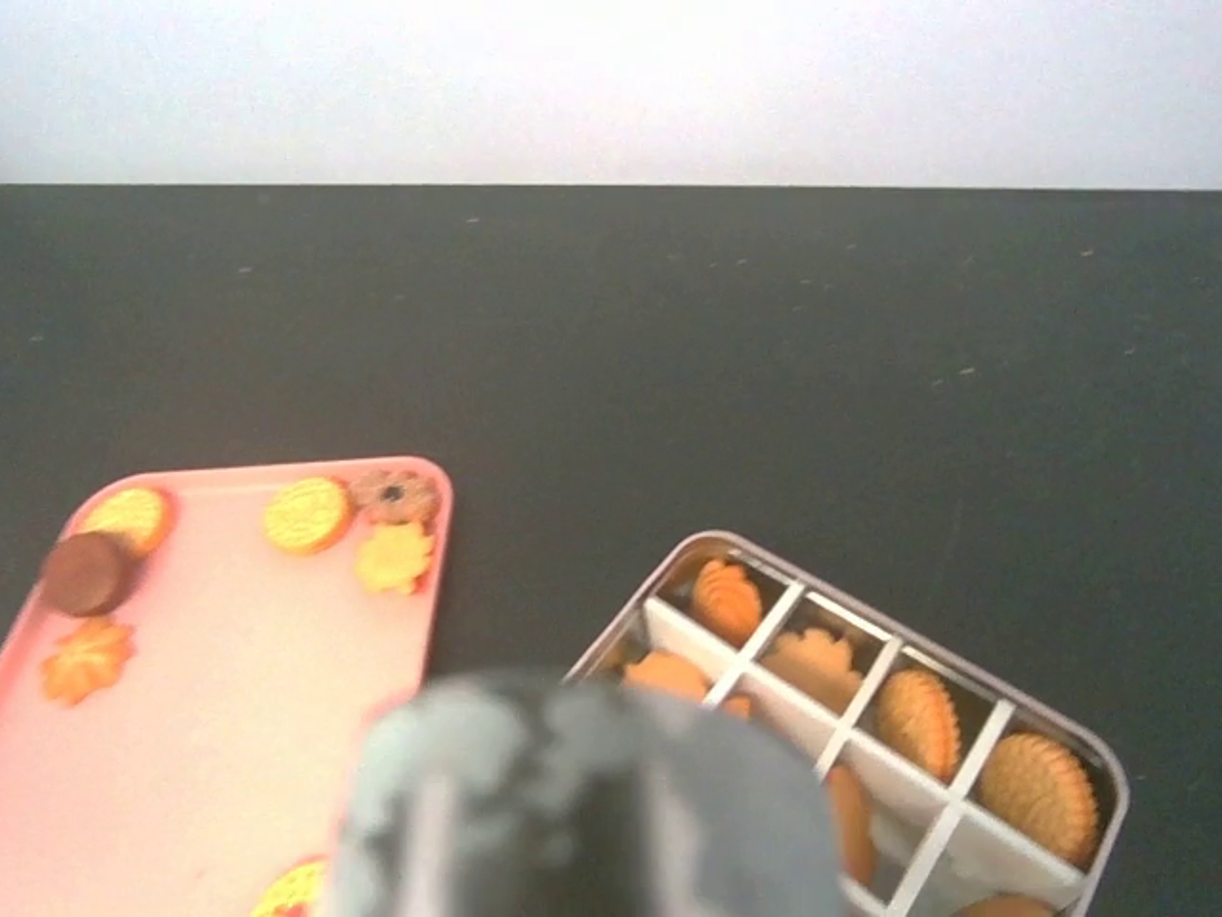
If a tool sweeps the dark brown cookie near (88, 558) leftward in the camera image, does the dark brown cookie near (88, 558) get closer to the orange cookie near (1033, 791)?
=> No
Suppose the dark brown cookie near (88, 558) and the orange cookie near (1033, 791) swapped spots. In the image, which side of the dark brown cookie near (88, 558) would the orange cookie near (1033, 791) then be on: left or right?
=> Left
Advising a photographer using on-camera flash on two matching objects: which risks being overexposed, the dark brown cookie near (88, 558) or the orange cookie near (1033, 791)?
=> The orange cookie
